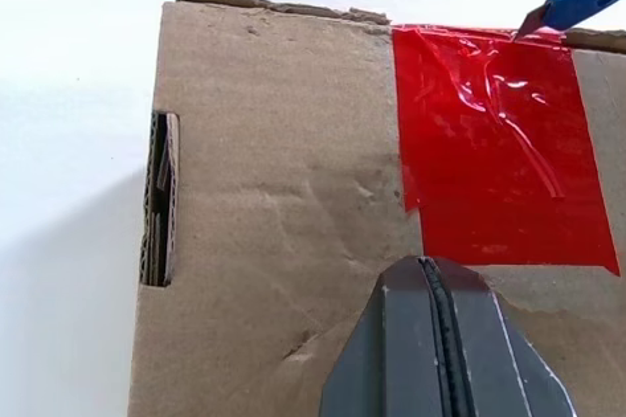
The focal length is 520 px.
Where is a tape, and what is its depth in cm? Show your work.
Position in the image: (502, 147)
Opposite edges: (497, 31), (513, 263)
Apparent size = √((513 - 497)² + (263 - 31)²) = 233 px
Physical size ≈ 5.6 cm
Distance = focal length · physical size / apparent size = 520 · 5.6 / 233 = 12.5 cm
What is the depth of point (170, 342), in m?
0.092
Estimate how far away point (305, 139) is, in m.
0.108
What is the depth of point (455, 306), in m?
0.074
